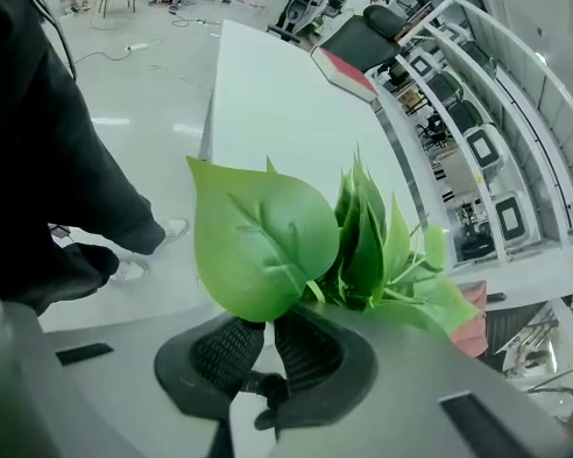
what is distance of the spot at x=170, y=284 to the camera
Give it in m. 0.744
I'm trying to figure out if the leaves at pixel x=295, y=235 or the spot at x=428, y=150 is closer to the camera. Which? leaves at pixel x=295, y=235
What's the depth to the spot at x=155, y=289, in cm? 70.2
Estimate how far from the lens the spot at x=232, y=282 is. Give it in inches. 3.2
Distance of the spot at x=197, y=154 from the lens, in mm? 963
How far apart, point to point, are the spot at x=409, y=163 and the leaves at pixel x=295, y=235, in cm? 153.4
